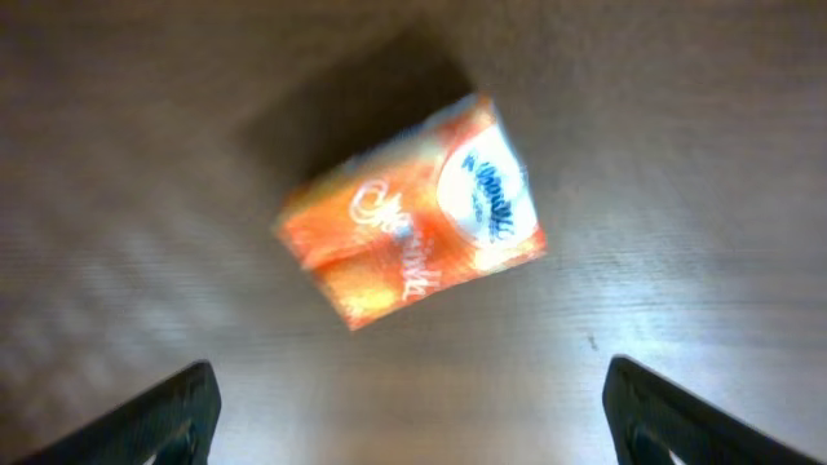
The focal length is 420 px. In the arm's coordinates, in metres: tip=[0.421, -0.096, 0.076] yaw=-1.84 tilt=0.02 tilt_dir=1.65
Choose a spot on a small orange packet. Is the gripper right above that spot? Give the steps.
Small orange packet: at (411, 224)
Where the gripper would land: (415, 269)
Error right in the image: about -0.001 m
Error up in the image: about 0.016 m
Image right, in the arm's axes = (cos(yaw), sin(yaw)) = (cos(-1.84), sin(-1.84)) = (-0.266, -0.964)
Image up, in the arm's axes = (-sin(yaw), cos(yaw)) = (0.964, -0.266)
Move = error right * image right + error up * image up = -0.001 * (-0.266, -0.964) + 0.016 * (0.964, -0.266) = (0.016, -0.003) m
Target = tip + move = (0.421, -0.096) + (0.016, -0.003) = (0.437, -0.099) m
Distance to move = sqrt(0.016^2 + (-0.003)^2) = 0.016 m
Lined up (within 0.02 m)? 0.016 < 0.02, so yes
